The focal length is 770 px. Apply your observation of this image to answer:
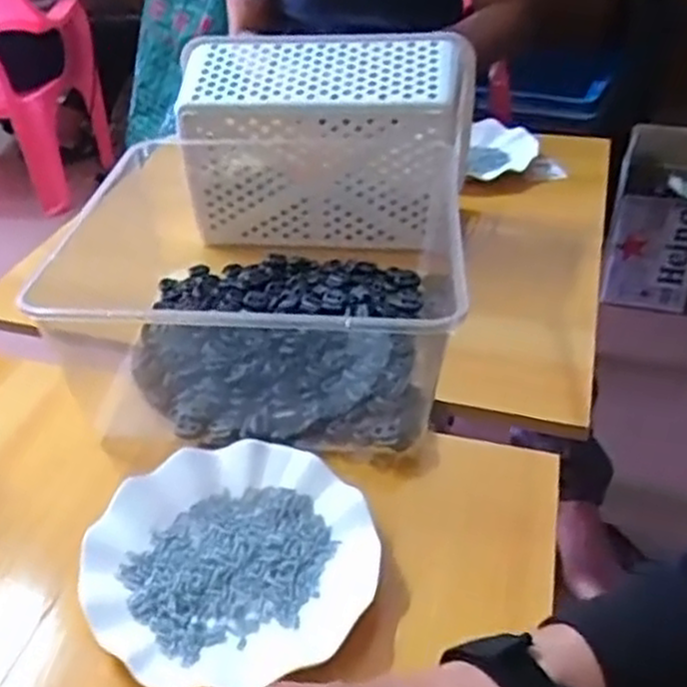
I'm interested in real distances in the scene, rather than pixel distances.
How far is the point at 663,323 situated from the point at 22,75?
1674mm

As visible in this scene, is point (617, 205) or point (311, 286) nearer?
point (311, 286)

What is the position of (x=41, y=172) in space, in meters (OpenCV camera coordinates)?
(-0.857, -0.485, 2.108)

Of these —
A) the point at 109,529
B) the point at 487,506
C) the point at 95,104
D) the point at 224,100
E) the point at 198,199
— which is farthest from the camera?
the point at 95,104

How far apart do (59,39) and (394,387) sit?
5.765ft

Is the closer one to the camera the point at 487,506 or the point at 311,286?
the point at 487,506

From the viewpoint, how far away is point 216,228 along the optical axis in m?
0.833

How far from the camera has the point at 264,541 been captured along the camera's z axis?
505mm

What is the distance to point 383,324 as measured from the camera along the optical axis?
47.8 centimetres

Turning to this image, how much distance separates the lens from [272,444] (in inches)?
22.18

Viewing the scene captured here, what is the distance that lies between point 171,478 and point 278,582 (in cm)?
11.5

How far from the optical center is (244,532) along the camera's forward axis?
1.679ft

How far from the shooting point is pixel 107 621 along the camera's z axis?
450 mm

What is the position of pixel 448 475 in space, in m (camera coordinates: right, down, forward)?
(0.075, 0.097, 0.580)

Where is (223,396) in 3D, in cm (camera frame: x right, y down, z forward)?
(-9.6, 4.2, 60.6)

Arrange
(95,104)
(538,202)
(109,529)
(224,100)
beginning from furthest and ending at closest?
(95,104), (538,202), (224,100), (109,529)

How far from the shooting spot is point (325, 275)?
29.54 inches

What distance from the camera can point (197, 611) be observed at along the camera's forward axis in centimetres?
46.3

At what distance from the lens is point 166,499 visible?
0.534 metres

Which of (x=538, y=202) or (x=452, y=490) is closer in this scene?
(x=452, y=490)

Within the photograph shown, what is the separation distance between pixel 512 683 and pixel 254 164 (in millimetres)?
566

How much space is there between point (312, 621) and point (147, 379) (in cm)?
26.0

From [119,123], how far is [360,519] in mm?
2249
